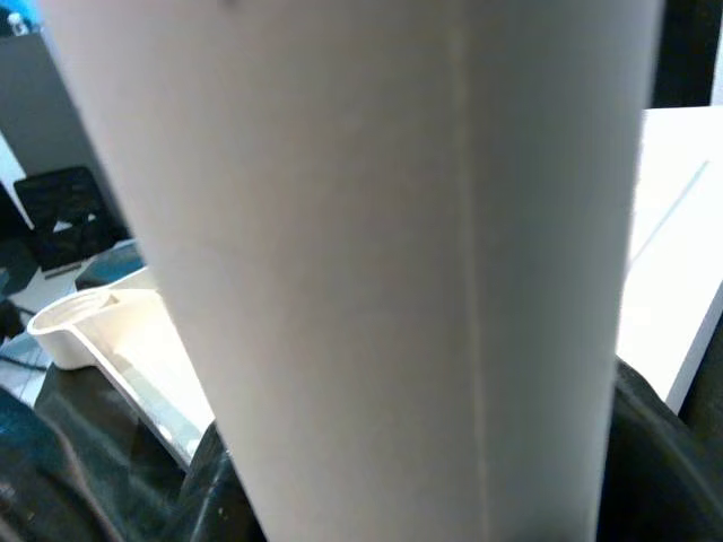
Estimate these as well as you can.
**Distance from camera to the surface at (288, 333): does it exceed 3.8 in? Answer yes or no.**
No

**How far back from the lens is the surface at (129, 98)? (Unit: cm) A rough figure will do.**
Roughly 4 cm

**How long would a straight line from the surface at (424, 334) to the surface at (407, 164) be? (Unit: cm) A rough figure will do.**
Roughly 2 cm

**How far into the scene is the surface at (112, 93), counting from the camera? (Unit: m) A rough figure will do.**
Roughly 0.04 m

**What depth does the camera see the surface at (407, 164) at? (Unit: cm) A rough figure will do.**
Roughly 4 cm

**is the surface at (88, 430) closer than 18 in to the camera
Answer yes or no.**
Yes

